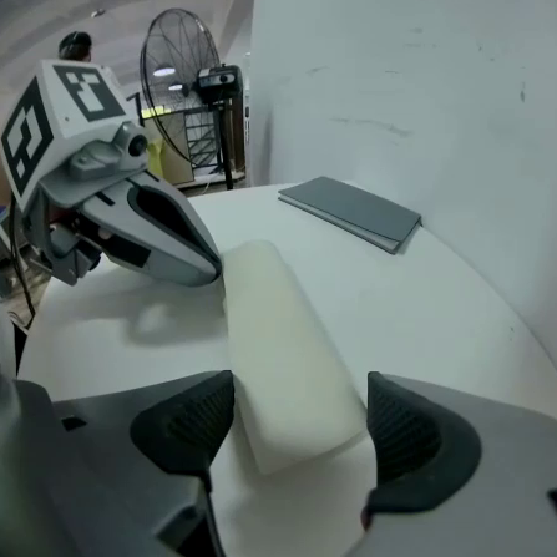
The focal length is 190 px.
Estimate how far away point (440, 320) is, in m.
0.168
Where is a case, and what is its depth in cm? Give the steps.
Position in the image: (277, 333)
Edge pixels: (232, 367), (327, 334)
Span in pixels = sqrt((327 - 232)^2 + (367 - 334)^2) = 101 px
Actual span ≈ 6.5 cm
Depth = focal length * actual span / span in pixels = 190 * 6.5 / 101 = 12.2 cm
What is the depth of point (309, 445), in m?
0.068
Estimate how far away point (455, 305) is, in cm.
18.3
